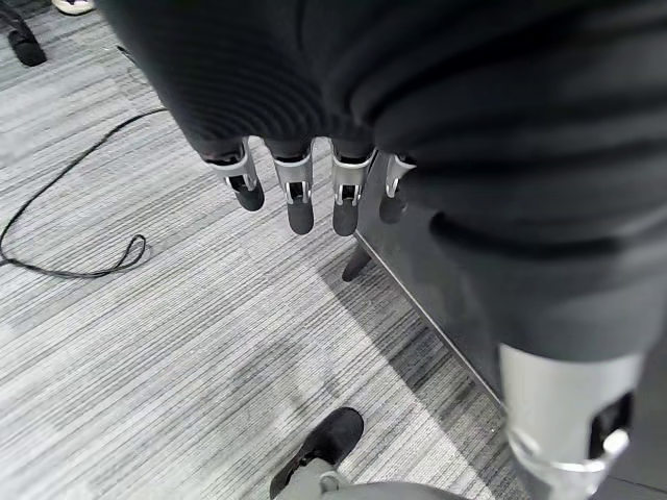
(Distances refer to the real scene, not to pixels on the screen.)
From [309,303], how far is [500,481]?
1.569 ft

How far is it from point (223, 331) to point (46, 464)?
0.311 m

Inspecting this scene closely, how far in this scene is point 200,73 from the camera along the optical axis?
5.7cm

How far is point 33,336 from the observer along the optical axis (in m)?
0.528

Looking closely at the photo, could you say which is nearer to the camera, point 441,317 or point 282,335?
point 441,317

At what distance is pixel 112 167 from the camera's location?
2.058 ft

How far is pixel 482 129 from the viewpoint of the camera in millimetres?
46

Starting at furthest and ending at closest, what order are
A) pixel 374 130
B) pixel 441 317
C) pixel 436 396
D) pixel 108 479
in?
pixel 436 396, pixel 108 479, pixel 441 317, pixel 374 130

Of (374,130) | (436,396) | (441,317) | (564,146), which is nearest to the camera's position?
(564,146)

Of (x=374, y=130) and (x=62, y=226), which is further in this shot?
(x=62, y=226)

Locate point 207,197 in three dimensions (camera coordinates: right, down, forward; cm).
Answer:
(-25.9, -14.2, 64.3)

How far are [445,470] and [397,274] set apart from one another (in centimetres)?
41.4

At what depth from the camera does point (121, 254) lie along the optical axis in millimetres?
586

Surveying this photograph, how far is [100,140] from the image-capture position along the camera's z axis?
0.639 metres

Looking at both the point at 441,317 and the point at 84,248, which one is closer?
the point at 441,317

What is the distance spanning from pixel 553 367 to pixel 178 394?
0.596 m

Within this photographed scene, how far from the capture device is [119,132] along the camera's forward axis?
0.650m

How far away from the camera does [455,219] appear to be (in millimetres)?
62

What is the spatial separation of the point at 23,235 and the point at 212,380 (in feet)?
1.360

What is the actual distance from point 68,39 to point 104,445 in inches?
32.39

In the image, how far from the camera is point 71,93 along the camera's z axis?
0.659m

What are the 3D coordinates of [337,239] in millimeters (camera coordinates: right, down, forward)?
(-5, -62, 667)

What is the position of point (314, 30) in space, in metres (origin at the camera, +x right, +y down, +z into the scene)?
(-0.004, -0.033, 0.045)
